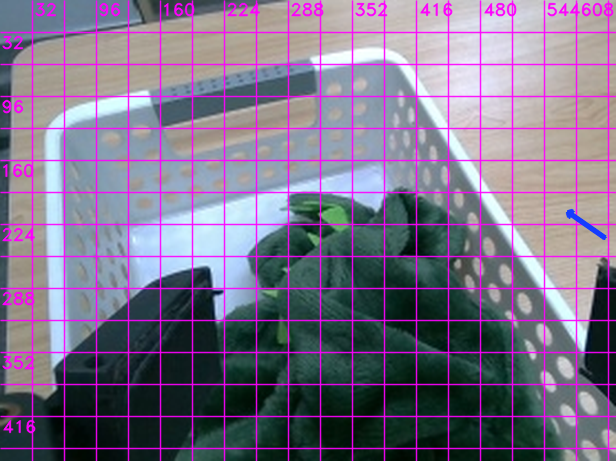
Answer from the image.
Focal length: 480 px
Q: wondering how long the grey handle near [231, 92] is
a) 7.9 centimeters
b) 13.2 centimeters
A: a)
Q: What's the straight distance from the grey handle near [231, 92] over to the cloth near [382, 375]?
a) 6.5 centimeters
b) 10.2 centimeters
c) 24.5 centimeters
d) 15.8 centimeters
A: d)
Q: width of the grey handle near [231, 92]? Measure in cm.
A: 1.7 centimeters
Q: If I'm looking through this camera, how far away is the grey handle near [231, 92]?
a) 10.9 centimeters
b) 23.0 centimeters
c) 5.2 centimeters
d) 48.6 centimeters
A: b)
